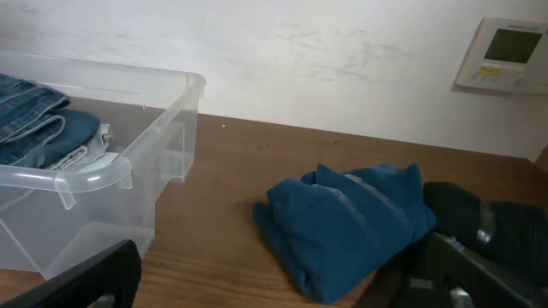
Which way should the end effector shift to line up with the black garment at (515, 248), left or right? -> Right.
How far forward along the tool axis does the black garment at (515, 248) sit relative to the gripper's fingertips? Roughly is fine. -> 18 centimeters.
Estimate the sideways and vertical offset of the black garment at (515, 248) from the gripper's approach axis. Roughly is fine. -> Right by 28 centimeters and down by 16 centimeters.
